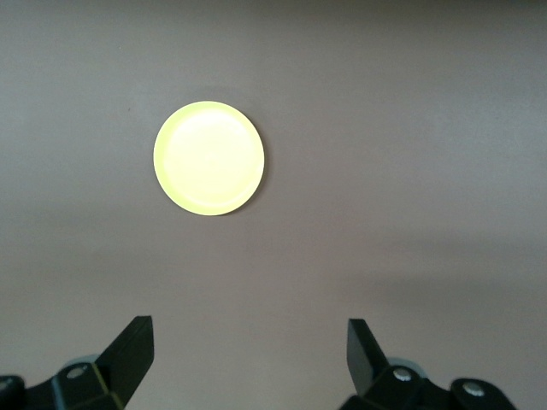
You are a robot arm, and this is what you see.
Along the tool's pointing axis, how far past the tip is the yellow plate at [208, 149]?
[A] 84.4 cm
[B] 41.0 cm
[B]

For alignment with the yellow plate, would you move the gripper left or right?
[A] left
[B] right
[A]

In this wrist-cam shot, should you move up or down to point straight at the yellow plate?
[A] up
[B] down
[A]

